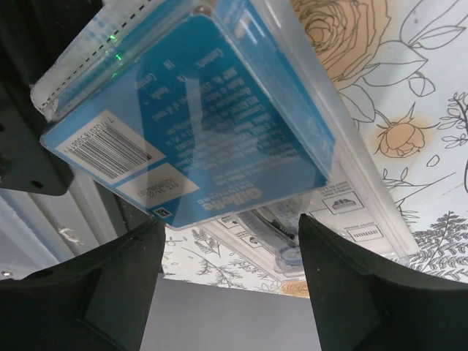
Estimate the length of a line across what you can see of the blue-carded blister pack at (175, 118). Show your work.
Actual span ≈ 7.4 cm
Endpoints: (125, 35), (233, 212)
Span in the image = sqrt((233 - 125)^2 + (212 - 35)^2) = 207 px
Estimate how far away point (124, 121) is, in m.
0.09
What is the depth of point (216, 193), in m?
0.11
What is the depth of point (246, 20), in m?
0.07
